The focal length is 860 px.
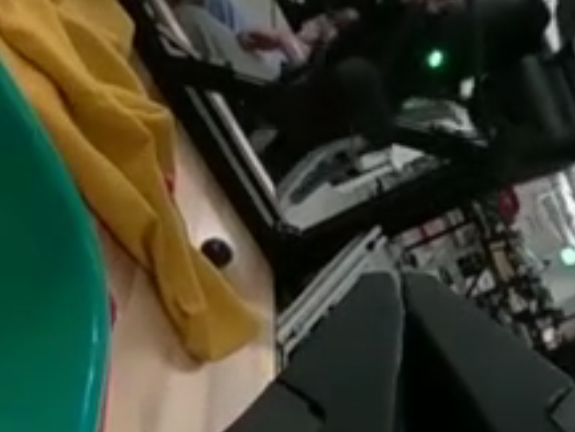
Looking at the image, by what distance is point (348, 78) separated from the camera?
59.7cm

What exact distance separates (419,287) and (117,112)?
0.462m

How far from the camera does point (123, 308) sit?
0.506 meters

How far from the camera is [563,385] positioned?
0.243ft

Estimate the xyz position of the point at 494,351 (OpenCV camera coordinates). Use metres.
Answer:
(0.020, 0.013, 0.082)

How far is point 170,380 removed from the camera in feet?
1.730

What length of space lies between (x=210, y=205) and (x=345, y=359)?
0.694m

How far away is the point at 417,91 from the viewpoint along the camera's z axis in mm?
581

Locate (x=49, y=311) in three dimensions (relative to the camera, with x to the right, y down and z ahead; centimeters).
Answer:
(-7.2, 2.9, 26.8)

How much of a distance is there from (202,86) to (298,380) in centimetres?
73.4

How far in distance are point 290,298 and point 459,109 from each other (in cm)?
31.5

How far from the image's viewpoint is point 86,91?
0.528 m

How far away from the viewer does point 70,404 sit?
24.4 centimetres

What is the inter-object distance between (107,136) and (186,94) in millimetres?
260

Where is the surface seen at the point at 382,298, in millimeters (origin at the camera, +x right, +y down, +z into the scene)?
(11, 9, 97)

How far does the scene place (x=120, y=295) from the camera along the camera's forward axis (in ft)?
1.675

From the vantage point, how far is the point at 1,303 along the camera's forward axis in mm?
272
